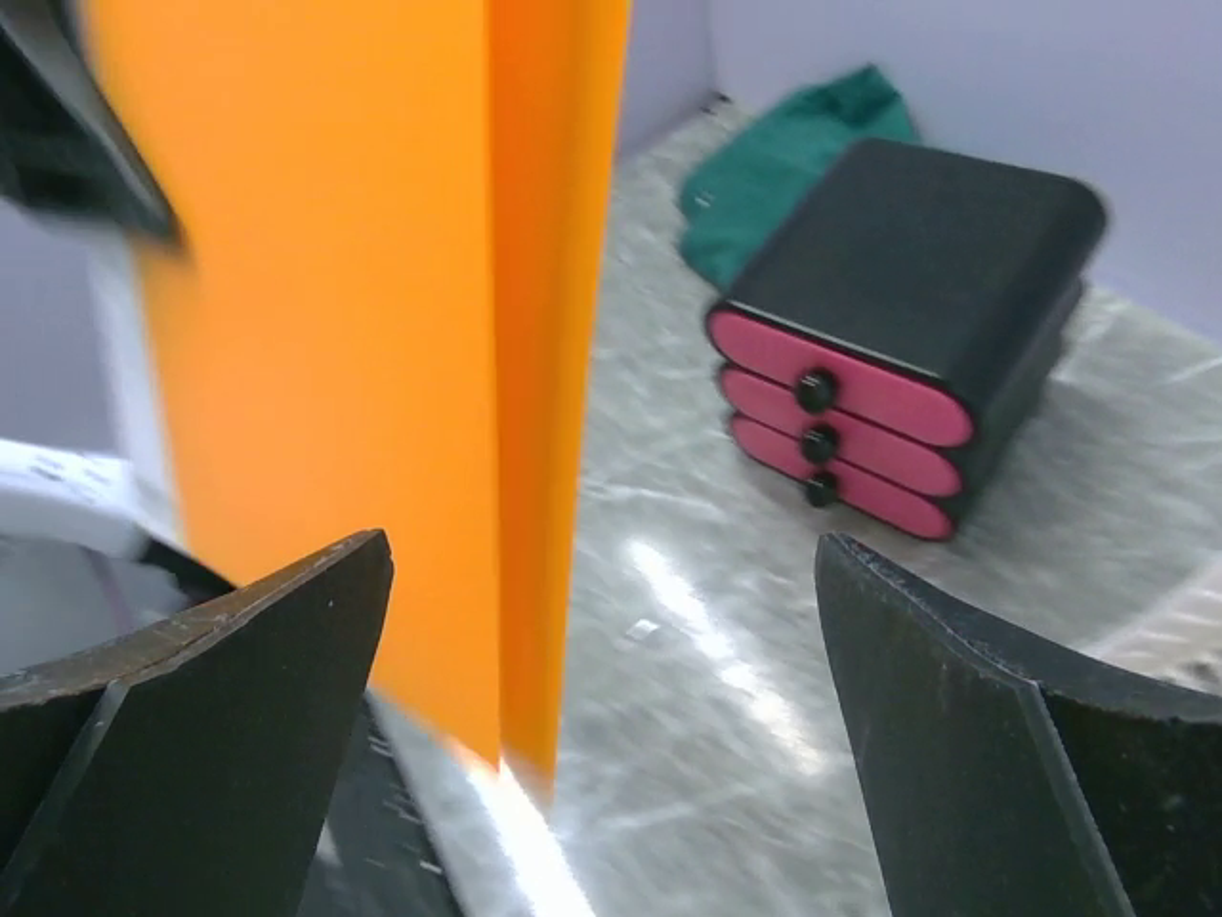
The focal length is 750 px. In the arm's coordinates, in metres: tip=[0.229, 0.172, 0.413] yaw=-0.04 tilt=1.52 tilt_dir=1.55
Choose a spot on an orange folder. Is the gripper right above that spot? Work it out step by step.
Orange folder: at (384, 170)
Going straight down, the gripper lands at: (783, 861)
Offset right in the picture ≈ -0.051 m
Offset up in the picture ≈ 0.098 m
Picture right, in the arm's axes = (cos(yaw), sin(yaw)) = (cos(-0.04), sin(-0.04)) = (0.999, -0.040)
Picture up, in the arm's axes = (-sin(yaw), cos(yaw)) = (0.040, 0.999)
Move = offset right × picture right + offset up × picture up = -0.051 × (0.999, -0.040) + 0.098 × (0.040, 0.999) = (-0.047, 0.100) m
Goal = tip + move = (0.229, 0.172) + (-0.047, 0.100) = (0.182, 0.272) m
Length of the move = √((-0.047)² + 0.100²) = 0.110 m
Lined up (within 0.02 m)? 0.110 ≥ 0.02, so no
